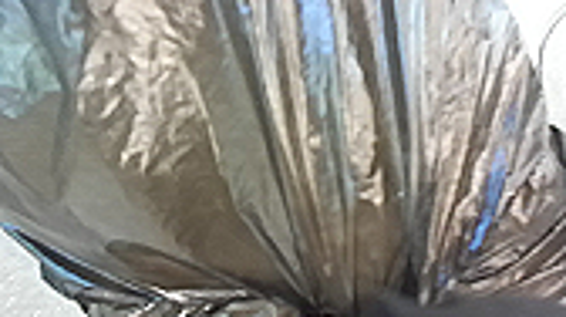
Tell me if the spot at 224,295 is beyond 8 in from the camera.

No

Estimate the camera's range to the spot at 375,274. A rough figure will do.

About 0.13 m

